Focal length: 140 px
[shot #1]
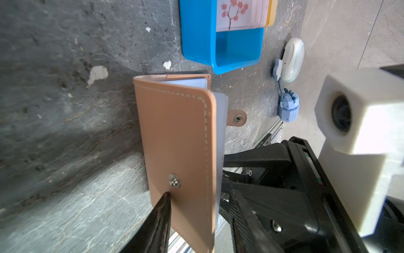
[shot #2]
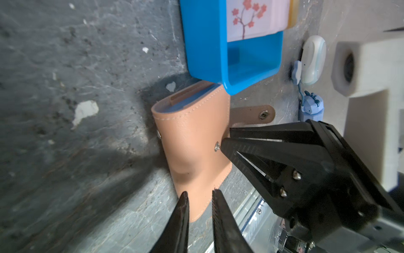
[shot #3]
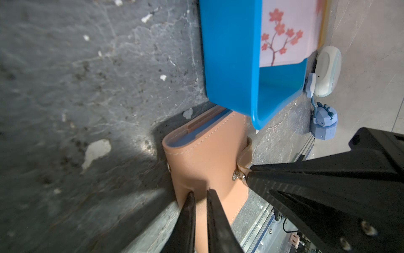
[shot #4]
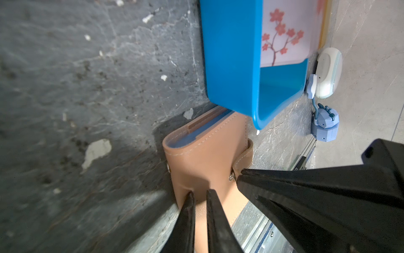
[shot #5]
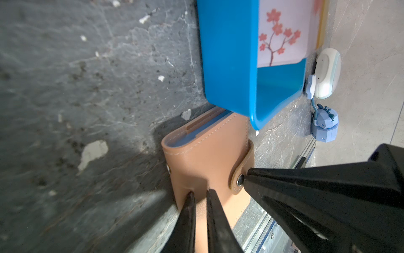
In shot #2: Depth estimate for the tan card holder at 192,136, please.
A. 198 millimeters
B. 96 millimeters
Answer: B
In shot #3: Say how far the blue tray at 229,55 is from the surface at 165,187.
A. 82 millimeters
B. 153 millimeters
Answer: A
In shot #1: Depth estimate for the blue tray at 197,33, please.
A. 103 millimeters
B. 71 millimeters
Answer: A
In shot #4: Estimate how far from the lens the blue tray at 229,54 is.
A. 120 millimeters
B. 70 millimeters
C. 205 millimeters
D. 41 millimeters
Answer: B
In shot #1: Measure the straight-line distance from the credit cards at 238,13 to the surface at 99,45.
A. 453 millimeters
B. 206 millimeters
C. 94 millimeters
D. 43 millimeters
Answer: C
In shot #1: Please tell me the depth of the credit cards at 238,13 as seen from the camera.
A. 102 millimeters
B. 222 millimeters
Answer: A
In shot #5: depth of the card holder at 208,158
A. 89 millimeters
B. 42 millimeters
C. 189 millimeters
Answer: A
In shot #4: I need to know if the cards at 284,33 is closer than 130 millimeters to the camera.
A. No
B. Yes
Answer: B
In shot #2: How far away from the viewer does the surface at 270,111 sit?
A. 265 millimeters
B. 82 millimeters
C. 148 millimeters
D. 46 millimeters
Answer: C
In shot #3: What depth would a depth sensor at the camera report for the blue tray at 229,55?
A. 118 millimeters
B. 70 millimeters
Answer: B
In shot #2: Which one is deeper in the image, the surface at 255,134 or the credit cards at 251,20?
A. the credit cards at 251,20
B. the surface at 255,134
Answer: B
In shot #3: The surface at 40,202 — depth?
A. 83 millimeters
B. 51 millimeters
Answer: B
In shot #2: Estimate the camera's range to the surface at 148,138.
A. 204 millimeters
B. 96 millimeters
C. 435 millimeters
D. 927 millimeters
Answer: B
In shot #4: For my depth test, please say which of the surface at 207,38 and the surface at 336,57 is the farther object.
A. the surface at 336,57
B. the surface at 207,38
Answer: A
